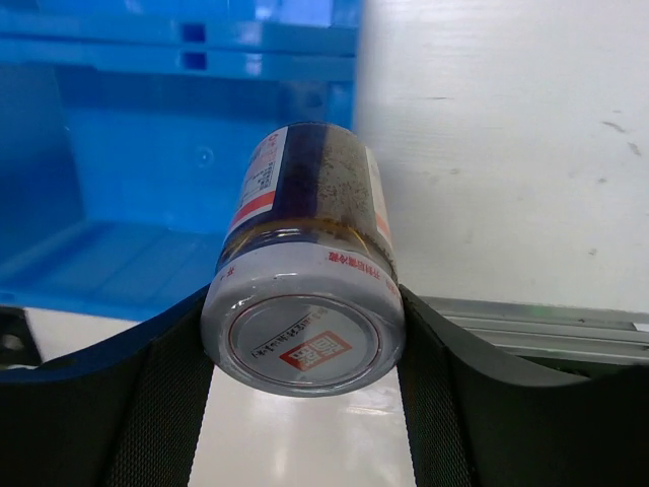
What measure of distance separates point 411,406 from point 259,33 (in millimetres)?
150

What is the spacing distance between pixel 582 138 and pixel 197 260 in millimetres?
278

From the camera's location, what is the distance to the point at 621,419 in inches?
1.55

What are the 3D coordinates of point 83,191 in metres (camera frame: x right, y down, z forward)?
(-0.193, -0.047, 0.315)

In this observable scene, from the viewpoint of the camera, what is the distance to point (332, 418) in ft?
1.308

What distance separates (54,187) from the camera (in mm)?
286

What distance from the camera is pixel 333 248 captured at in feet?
0.357

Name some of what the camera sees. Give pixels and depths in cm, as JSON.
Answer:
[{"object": "short silver-lidded jar", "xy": [304, 305], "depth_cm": 10.5}]

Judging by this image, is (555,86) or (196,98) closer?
(555,86)

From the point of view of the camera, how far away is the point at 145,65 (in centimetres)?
17.2

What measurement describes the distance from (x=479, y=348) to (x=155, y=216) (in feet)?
0.990

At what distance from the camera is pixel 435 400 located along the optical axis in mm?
92

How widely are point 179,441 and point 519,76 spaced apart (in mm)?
272

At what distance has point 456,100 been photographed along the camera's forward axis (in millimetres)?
263

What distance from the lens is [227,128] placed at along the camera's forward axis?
28.9 centimetres

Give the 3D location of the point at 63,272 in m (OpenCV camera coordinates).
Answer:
(-0.179, 0.016, 0.269)

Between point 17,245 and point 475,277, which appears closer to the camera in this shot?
point 17,245

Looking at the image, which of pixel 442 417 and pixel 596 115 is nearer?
pixel 442 417
